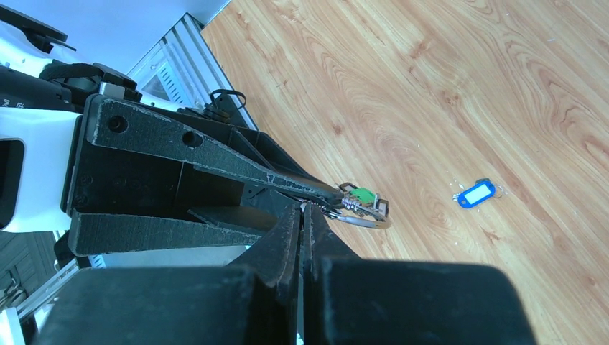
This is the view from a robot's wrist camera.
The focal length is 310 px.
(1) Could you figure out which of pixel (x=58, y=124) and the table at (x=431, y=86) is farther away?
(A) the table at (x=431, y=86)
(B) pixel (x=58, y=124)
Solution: (A)
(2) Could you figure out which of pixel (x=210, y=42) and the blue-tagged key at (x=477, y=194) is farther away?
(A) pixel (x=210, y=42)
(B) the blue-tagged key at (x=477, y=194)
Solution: (A)
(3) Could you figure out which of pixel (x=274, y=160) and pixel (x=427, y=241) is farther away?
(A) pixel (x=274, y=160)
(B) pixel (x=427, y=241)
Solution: (B)
